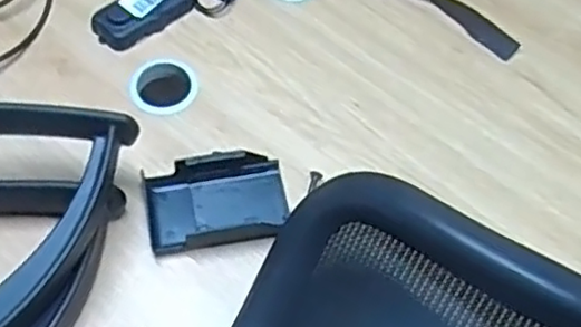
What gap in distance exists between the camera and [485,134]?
0.742 m

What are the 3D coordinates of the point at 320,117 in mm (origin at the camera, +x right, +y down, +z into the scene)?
(30, -46, 749)

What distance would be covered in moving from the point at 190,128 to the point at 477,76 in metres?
0.304

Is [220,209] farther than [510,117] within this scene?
No

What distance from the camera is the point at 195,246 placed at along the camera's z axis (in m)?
0.642

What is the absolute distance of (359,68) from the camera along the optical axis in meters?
0.784

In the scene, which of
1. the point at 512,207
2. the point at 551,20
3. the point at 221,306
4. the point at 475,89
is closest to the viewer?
the point at 221,306

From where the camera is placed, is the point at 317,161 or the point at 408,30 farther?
the point at 408,30

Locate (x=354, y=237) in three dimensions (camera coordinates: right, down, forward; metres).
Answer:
(0.054, 0.063, 0.628)

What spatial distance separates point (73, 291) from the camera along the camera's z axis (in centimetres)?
59.1

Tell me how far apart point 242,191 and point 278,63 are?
164 mm

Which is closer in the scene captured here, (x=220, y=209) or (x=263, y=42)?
(x=220, y=209)

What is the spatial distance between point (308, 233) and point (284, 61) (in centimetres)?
26.6

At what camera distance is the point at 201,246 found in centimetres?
64.4

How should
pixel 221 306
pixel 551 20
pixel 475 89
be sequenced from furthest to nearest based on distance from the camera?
pixel 551 20
pixel 475 89
pixel 221 306

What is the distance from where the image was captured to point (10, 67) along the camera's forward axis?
0.760 m

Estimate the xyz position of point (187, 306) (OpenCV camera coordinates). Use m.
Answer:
(-0.090, 0.125, 0.634)

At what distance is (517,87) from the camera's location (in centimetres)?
77.2

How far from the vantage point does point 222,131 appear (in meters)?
0.735

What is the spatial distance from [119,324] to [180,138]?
19.7 cm

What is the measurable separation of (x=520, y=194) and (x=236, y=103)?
0.957 feet

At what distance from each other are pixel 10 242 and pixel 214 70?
10.51 inches

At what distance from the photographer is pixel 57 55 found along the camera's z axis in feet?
2.524
